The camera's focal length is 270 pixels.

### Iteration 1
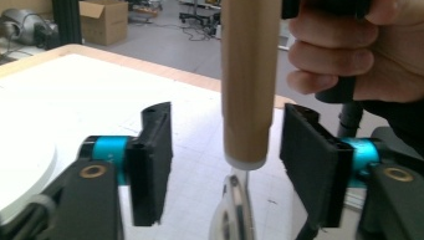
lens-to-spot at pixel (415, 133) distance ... 0.206 m
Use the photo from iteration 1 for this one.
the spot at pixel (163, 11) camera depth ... 4.010 m
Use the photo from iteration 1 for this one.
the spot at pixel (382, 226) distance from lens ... 0.065 m

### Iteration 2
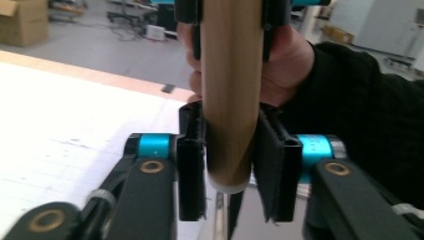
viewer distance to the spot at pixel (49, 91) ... 0.453 m
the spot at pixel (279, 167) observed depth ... 0.075 m
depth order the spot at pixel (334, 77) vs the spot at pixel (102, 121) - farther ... The spot at pixel (102, 121)
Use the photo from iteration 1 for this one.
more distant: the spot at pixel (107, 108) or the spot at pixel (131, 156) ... The spot at pixel (107, 108)
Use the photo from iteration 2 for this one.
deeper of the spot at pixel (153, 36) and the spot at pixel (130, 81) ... The spot at pixel (153, 36)
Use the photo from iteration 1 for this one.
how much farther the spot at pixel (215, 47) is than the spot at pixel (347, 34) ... 2.730 m
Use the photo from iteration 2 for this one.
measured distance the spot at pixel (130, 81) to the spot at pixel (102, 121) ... 0.186 m
